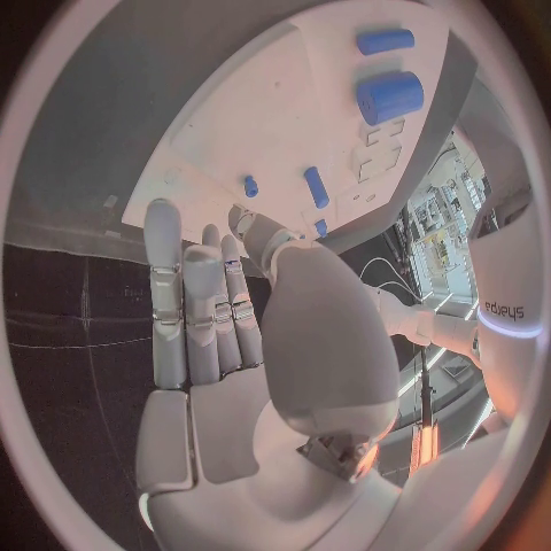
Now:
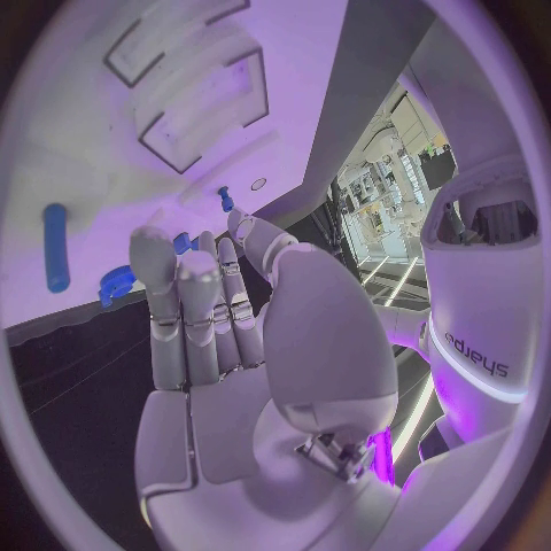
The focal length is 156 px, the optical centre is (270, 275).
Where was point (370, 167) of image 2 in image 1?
[435, 192]
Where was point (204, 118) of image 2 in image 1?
[375, 164]
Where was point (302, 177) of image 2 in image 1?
[390, 195]
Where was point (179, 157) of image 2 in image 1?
[361, 176]
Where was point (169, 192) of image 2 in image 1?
[336, 190]
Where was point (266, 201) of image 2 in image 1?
[365, 212]
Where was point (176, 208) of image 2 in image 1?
[331, 200]
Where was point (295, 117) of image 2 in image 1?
[396, 164]
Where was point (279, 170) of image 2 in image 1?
[380, 191]
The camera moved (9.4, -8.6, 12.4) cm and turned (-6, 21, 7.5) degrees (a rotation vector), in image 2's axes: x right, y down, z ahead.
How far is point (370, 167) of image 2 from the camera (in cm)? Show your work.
In image 1: (435, 192)
Lens distortion: too large to triangulate
Estimated depth ≈ 260.0 cm
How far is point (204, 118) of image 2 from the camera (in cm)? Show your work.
In image 1: (375, 164)
Lens distortion: too large to triangulate
Estimated depth ≈ 6.1 cm
